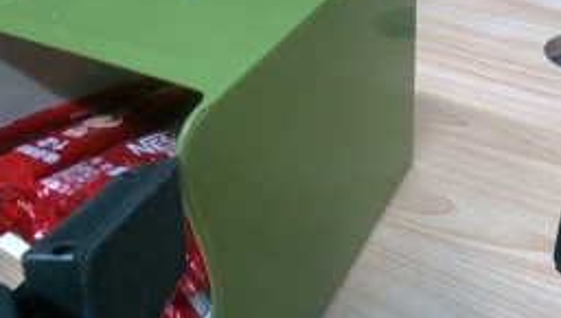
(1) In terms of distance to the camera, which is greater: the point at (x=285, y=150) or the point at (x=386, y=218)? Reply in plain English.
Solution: Given the point at (x=285, y=150) and the point at (x=386, y=218), the farther one from the lens is the point at (x=386, y=218).
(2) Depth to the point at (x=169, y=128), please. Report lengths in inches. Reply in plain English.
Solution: The camera is separated from the point at (x=169, y=128) by 7.6 inches.
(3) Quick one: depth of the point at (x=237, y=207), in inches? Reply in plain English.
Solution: Seen from the camera, the point at (x=237, y=207) lies at a depth of 4.9 inches.
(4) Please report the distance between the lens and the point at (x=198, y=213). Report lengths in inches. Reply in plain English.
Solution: From the viewpoint of this photo, the point at (x=198, y=213) is 4.4 inches away.
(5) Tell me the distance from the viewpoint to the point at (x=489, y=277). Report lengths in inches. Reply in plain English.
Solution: In this image, the depth of the point at (x=489, y=277) is roughly 7.9 inches.
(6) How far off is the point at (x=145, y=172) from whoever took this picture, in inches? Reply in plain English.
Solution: The z-distance from the camera to the point at (x=145, y=172) is 3.4 inches.
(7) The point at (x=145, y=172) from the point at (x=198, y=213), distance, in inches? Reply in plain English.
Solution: The point at (x=198, y=213) lies at a distance from the point at (x=145, y=172) of about 1.0 inches.
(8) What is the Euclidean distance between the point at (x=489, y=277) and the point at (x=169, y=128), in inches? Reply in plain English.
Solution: The vector from the point at (x=489, y=277) to the point at (x=169, y=128) has a length of 5.9 inches.
